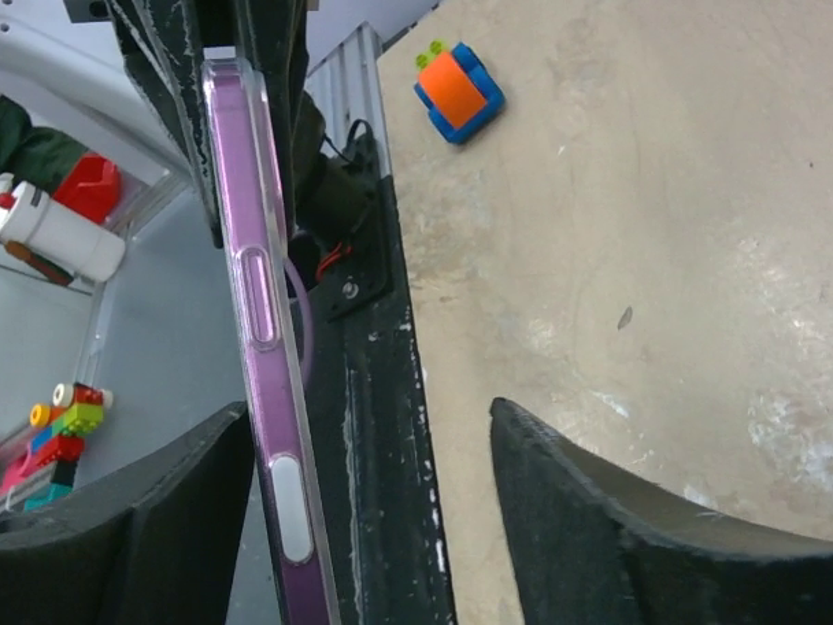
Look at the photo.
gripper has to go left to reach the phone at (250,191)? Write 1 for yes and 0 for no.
1
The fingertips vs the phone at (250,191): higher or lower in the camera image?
Lower.
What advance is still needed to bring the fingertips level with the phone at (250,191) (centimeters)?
About 2.1 centimeters.
